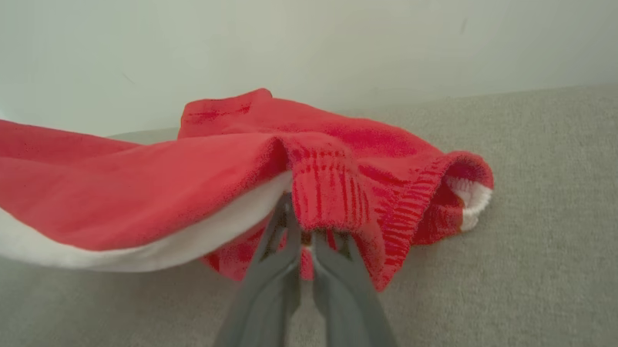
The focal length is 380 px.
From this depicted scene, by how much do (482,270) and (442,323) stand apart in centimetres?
2.8

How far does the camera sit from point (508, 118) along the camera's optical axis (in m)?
0.215

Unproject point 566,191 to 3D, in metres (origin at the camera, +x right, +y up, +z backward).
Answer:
(0.116, -0.008, -0.167)

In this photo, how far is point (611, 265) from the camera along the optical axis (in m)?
0.137

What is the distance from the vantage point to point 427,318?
14.6cm

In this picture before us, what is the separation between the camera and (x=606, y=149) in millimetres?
177

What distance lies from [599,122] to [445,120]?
0.079m

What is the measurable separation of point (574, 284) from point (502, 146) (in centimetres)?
8.3

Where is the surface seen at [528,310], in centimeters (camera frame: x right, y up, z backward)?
(7.9, -5.0, -13.6)

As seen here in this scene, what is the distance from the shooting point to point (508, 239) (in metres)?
0.158

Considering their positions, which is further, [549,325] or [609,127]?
[609,127]

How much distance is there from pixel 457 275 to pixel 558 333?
3.9cm

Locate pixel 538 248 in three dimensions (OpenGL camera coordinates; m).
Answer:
(0.093, -0.031, -0.151)

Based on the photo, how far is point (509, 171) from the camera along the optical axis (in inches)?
7.26

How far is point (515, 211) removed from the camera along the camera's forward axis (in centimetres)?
16.7

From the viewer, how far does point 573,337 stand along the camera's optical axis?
0.125 meters

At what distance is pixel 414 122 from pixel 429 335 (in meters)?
0.138

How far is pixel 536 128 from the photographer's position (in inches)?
7.93

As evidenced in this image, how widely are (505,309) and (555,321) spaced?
0.052 feet
